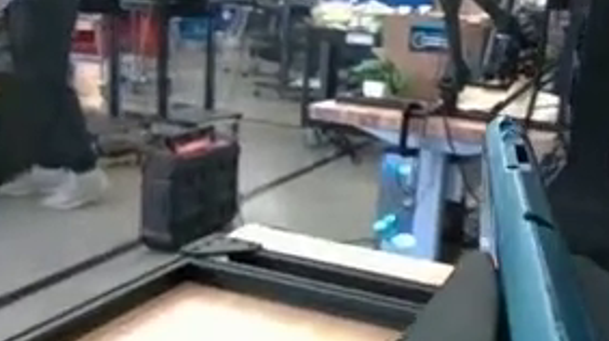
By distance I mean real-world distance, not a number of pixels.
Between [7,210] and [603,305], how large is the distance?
13.334 ft

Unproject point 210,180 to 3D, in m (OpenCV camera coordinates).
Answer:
(-0.431, 0.046, 3.554)

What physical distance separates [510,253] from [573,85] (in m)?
0.457

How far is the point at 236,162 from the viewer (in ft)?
12.006

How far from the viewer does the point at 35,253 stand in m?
3.295

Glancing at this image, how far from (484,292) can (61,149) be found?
4134 millimetres

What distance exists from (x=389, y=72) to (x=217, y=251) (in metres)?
1.793

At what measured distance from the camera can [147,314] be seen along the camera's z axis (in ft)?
2.256

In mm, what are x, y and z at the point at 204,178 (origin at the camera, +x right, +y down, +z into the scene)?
(-457, 35, 3519)

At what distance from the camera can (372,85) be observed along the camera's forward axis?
2.509 meters

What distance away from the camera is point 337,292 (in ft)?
2.296

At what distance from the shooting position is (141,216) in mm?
3528

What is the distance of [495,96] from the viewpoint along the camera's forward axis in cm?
241.9

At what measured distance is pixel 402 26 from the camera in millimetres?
2502

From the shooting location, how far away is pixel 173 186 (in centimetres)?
340.3

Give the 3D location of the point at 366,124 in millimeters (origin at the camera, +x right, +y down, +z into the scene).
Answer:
(207, -153, 2312)
